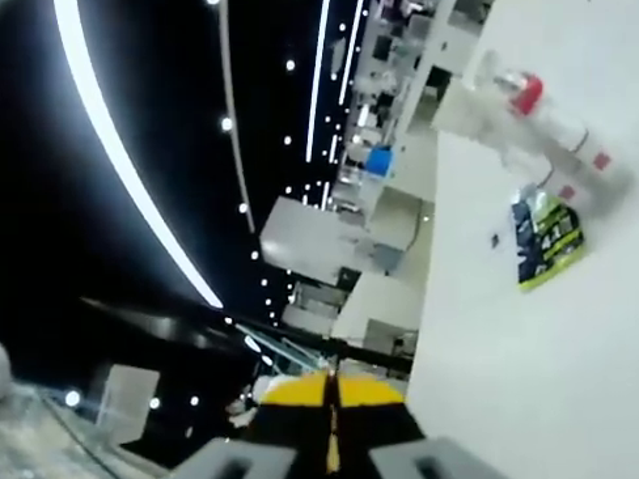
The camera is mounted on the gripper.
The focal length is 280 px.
Operator: Is the long curved light strip at pixel (110, 138) nearer than 0.8 meters to the camera or not? Reply YES or NO.
Robot: NO
Operator: Is point (561, 270) nearer than 0.5 meters to the camera or not? Reply YES or NO.
Robot: YES
Operator: Is point (520, 160) nearer than 0.43 meters to the camera or not? Reply YES or NO.
Robot: YES
Operator: Is point (422, 208) nearer than 3 meters to the camera or not? Reply YES or NO.
Robot: NO
Operator: Is point (308, 58) nearer than 3 meters to the camera or not? Reply YES or NO.
Robot: NO
